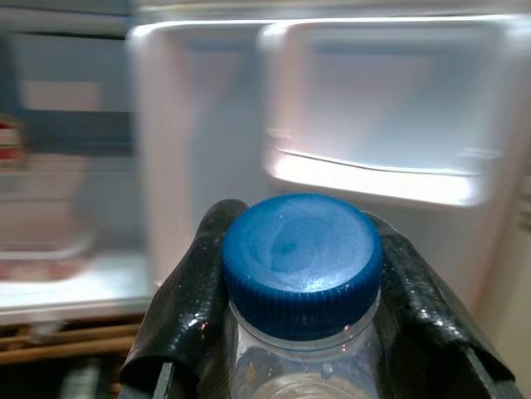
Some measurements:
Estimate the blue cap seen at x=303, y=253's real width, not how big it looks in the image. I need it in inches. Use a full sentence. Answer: For the blue cap seen at x=303, y=253, the width is 1 in.
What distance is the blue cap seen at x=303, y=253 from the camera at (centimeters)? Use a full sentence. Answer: The blue cap seen at x=303, y=253 is at a depth of 6 cm.
